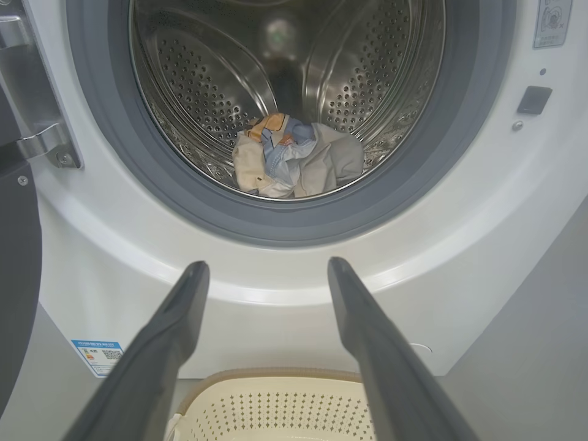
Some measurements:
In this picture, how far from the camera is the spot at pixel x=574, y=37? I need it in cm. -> 21.0
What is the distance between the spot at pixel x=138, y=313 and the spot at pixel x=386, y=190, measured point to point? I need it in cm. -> 32.7
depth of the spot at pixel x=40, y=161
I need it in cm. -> 23.4
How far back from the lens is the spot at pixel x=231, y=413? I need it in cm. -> 40.7
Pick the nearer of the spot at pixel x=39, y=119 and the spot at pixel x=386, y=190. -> spot at pixel x=39, y=119
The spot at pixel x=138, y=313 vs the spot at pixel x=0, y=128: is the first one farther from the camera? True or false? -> true
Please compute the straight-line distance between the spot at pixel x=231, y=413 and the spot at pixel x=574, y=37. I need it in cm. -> 52.6
